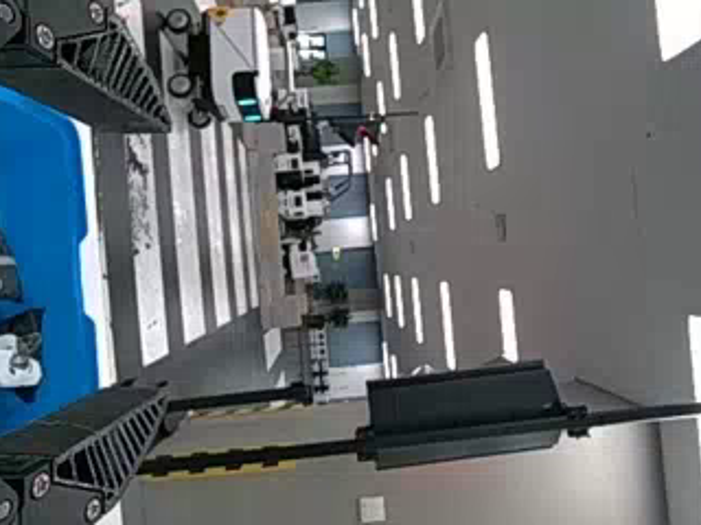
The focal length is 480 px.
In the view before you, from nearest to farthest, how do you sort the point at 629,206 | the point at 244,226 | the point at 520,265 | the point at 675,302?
the point at 675,302, the point at 629,206, the point at 520,265, the point at 244,226

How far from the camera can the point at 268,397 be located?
238.5 centimetres

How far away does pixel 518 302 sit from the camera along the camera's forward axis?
429.9cm

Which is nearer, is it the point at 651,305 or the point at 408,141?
the point at 651,305

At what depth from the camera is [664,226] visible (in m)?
2.288

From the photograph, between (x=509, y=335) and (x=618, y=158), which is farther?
(x=509, y=335)

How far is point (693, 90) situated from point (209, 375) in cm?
357.7

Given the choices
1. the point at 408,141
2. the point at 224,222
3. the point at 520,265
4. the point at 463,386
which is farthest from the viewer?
the point at 408,141

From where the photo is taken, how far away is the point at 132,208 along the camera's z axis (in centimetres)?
259.3

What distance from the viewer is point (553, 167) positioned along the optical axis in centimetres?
338.4

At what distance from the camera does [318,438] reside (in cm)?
256.6

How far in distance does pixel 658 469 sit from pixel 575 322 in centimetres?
103.2

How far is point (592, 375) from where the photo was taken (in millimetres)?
3092

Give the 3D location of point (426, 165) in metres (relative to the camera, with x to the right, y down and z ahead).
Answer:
(1.209, -1.572, 7.657)

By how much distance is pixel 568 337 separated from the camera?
11.114ft

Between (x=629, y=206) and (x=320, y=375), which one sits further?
(x=320, y=375)

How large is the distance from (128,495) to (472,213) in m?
4.334

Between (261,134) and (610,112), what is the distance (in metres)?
5.222

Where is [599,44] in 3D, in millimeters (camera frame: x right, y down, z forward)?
(1416, -1246, 2708)

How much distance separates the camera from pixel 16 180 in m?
0.457

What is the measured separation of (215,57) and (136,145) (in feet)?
3.650

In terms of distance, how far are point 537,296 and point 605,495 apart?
66.45 inches

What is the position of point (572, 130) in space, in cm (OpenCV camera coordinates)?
(142.9, -85.6, 306.8)
